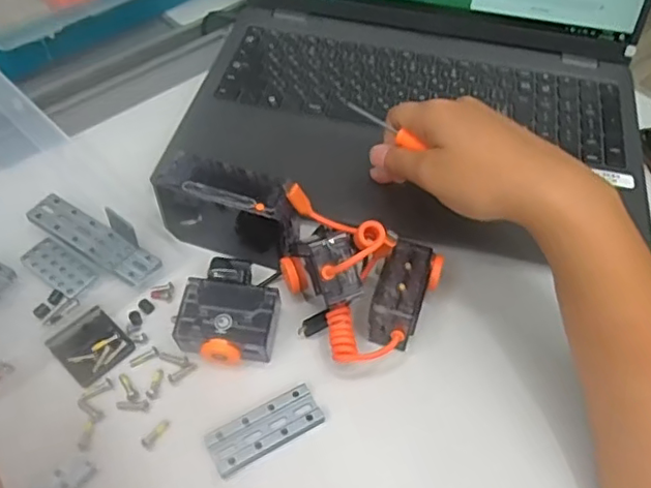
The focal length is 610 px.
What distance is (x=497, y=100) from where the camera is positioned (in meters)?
0.506

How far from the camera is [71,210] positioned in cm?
41.6

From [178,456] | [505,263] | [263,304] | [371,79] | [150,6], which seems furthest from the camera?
[150,6]

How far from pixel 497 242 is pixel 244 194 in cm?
17.5

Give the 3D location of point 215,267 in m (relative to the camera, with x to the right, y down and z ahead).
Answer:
(-0.070, 0.015, 0.389)

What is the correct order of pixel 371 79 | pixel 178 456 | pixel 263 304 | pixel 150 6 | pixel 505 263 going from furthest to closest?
pixel 150 6
pixel 371 79
pixel 505 263
pixel 263 304
pixel 178 456

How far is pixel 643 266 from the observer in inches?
11.85

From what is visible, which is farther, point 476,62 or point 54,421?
point 476,62

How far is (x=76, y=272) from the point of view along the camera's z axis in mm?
395

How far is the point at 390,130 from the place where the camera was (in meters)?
0.389

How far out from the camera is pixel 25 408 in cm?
34.1

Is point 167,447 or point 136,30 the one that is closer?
point 167,447

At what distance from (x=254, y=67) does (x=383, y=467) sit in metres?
0.344

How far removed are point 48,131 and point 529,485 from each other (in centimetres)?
41.1

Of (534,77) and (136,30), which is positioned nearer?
(534,77)

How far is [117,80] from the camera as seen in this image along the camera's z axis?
1.723ft

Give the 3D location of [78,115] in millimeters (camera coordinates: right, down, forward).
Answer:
(-194, -101, 478)

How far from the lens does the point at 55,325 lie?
37.2cm

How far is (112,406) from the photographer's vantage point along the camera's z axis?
346 millimetres

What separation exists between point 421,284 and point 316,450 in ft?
0.374

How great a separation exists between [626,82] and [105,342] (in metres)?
0.466

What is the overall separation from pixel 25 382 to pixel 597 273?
12.55 inches

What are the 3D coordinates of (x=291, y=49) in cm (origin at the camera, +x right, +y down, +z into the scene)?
(-3.0, -17.3, 53.7)
